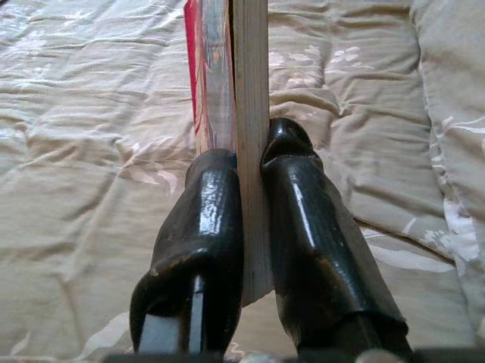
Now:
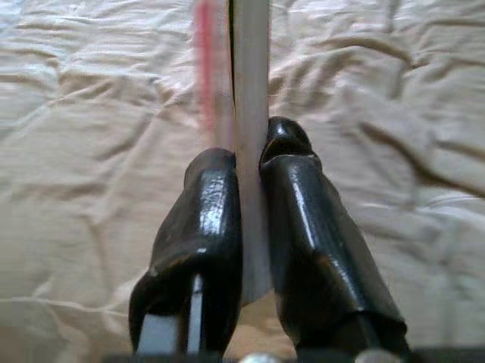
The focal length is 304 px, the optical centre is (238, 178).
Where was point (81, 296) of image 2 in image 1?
[55, 350]
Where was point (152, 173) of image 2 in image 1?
[116, 230]
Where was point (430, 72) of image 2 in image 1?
[352, 122]
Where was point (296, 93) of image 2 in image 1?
hidden
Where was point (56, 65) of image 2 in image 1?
[24, 129]
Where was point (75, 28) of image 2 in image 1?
[40, 91]
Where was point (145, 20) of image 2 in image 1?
[106, 82]
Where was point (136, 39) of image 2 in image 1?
[99, 100]
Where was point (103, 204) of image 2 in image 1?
[72, 262]
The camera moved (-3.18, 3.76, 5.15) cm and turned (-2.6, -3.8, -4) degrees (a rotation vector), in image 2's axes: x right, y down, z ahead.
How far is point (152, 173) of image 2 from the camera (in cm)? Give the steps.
Match in image 1: (116, 230)
Lens distortion: small
With the camera's turn undone = (116, 230) rotated by (2.6, 3.8, 4) degrees = (137, 207)
Parallax in y = 207 - 173 = 34 px
Pixels from centre = 207 - 178 = 29 px
Depth = (focal length * move down - pixels from centre * move ahead) / parallax = (304 * 3.76 - 29 * 5.15) / 34 = (1143.04 - 149.35) / 34 = 993.69 / 34 = 29.2 cm
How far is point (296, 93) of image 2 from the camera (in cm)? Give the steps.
Match in image 1: hidden, so can't triangulate
Depth ≈ 32.3 cm
